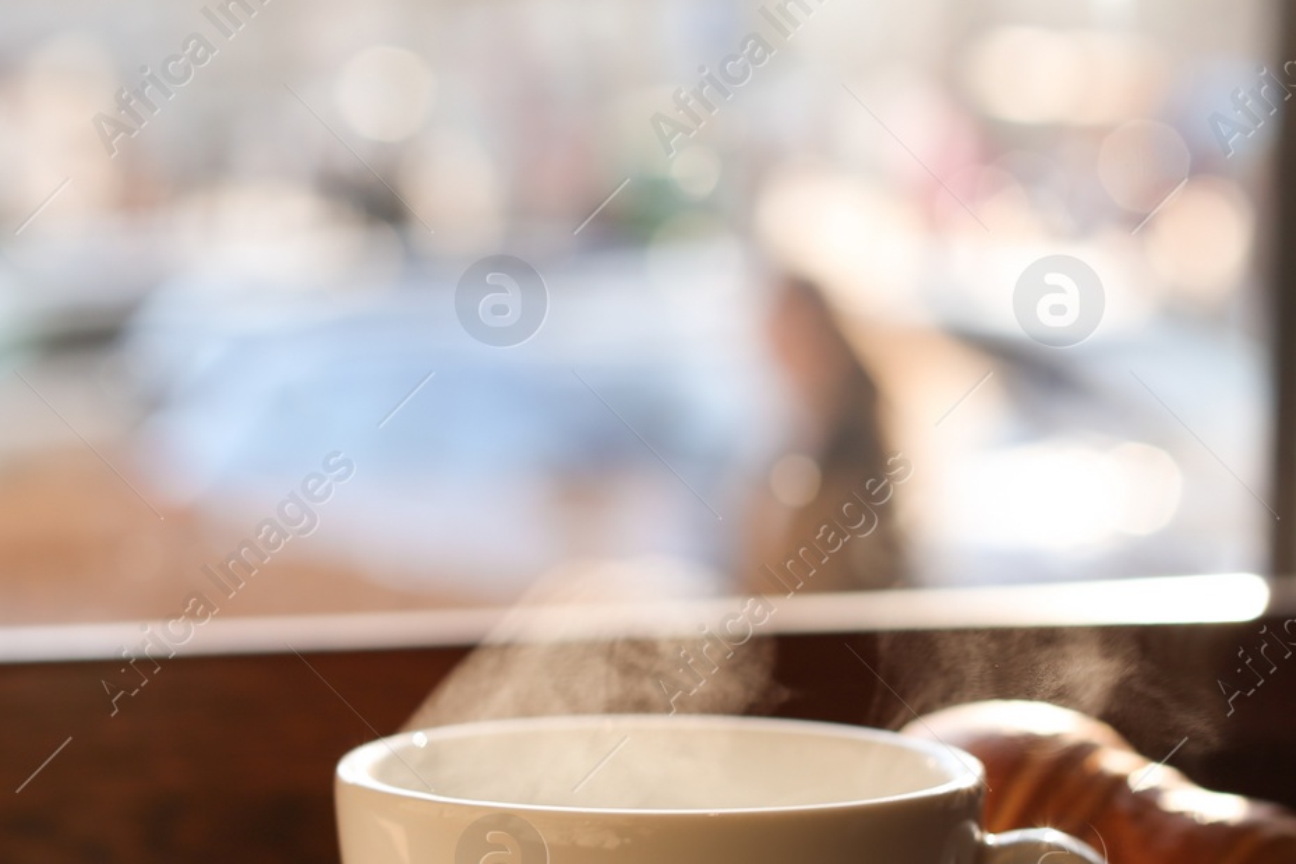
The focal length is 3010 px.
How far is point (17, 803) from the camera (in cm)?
66.4
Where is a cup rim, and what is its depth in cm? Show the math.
Position in the image: (765, 725)
Edges: (341, 760), (978, 765)
Apparent size = √((978 − 341)² + (765 − 760)²) = 637 px
True size ≈ 10.4 cm
Depth = focal length × true size / apparent size = 3010 × 10.4 / 637 = 49.1 cm
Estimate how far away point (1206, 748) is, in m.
0.757
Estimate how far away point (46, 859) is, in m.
0.665
